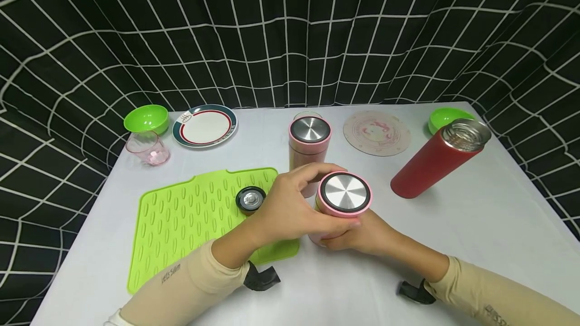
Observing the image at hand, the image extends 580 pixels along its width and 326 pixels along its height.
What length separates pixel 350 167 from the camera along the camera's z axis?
0.53m

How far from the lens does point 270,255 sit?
16.20 inches

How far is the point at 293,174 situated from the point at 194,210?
31.2cm

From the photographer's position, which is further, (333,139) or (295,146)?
(333,139)

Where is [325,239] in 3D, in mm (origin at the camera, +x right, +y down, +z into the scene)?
(69, 143, 364)

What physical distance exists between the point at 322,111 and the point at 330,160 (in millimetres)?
185

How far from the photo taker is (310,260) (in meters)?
0.41

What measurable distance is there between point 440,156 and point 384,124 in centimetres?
25.7

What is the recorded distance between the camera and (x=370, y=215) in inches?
14.03

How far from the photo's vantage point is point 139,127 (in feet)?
1.88

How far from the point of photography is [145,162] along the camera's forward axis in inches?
21.61

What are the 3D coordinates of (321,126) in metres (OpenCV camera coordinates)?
(0.053, -0.058, 0.315)

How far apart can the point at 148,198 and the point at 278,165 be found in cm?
31.1

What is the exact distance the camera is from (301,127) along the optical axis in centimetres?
31.8

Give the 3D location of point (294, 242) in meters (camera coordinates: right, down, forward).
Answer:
(0.018, 0.170, 0.416)

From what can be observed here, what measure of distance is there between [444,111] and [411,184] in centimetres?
26.0

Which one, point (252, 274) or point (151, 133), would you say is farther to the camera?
point (151, 133)

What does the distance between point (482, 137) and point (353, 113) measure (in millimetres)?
341

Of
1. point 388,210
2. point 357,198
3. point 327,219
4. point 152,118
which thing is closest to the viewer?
point 327,219

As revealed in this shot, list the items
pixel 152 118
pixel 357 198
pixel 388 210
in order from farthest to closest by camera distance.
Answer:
pixel 152 118
pixel 388 210
pixel 357 198

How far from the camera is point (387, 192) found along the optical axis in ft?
1.62

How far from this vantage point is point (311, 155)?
349mm

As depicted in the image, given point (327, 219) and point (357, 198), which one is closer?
point (327, 219)
